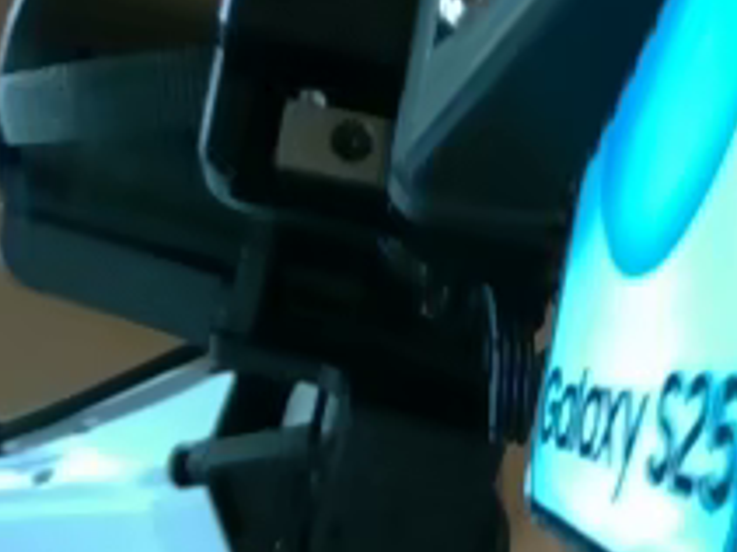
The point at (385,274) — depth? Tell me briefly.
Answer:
25.7 centimeters.
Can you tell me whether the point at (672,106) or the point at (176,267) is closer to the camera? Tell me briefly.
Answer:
Should be the point at (672,106).
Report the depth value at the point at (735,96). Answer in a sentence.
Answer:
It's about 8.2 centimeters away.
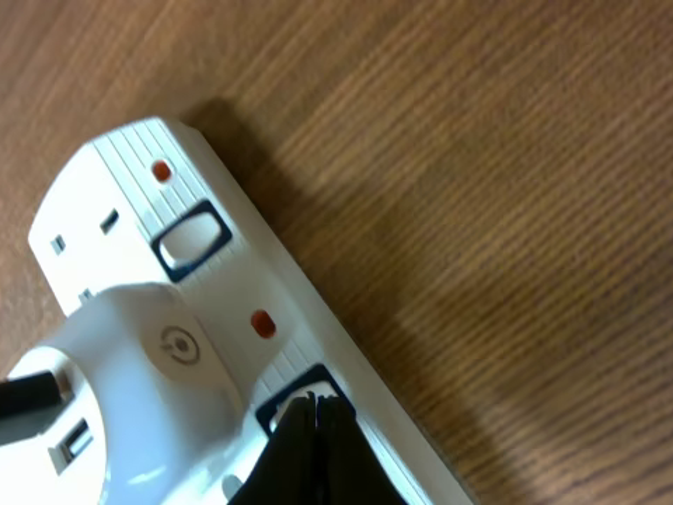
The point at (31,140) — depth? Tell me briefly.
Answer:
18.8 centimeters.
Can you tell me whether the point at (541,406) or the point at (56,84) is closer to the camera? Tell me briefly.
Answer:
Should be the point at (541,406).
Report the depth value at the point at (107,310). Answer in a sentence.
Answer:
It's about 8.9 centimeters away.
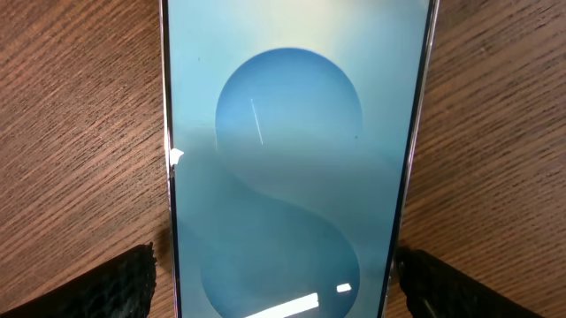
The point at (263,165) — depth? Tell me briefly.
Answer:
8.4 centimeters.
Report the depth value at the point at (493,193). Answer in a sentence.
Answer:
It's about 9.1 centimeters away.
